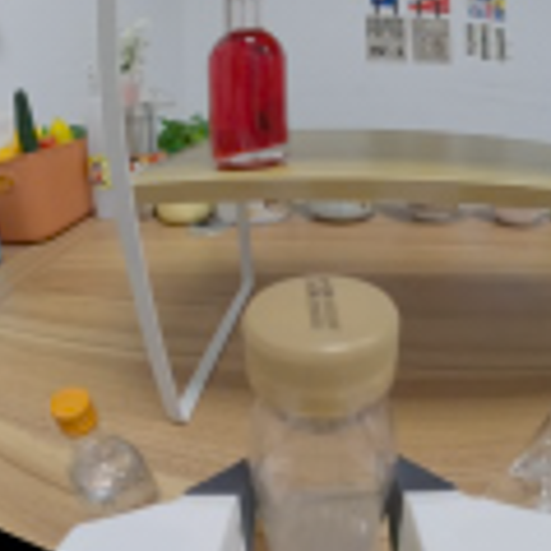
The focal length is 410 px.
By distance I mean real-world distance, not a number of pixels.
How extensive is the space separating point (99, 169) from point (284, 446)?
0.67 metres

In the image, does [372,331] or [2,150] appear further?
[2,150]

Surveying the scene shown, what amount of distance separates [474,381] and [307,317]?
0.765 ft

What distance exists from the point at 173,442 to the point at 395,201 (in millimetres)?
196

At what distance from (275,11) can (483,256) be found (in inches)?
70.05

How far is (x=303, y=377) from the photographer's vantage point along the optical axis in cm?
8.4

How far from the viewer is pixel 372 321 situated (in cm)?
8.6

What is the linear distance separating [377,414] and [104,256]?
0.51 meters

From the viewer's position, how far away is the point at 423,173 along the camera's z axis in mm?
166

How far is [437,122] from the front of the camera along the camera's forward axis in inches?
69.71

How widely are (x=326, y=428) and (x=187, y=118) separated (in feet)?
7.05

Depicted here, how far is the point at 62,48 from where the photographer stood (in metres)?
0.98

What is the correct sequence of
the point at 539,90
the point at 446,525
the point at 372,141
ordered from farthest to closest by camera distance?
the point at 539,90
the point at 372,141
the point at 446,525

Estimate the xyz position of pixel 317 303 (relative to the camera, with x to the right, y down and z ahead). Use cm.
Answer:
(1.0, 0.7, 9.4)

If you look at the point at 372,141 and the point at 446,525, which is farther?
the point at 372,141

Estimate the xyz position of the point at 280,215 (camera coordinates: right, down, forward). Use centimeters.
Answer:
(0.6, -8.9, 59.7)

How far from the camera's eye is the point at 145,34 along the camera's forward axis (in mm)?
1160

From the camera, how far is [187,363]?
31.2 centimetres

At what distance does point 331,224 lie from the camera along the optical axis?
58.5cm

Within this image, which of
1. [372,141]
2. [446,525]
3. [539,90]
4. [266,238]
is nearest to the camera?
[446,525]

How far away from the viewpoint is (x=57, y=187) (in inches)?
23.45

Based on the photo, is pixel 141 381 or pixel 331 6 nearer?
pixel 141 381

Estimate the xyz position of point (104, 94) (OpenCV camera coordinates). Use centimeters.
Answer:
(-8.0, -8.1, 16.1)
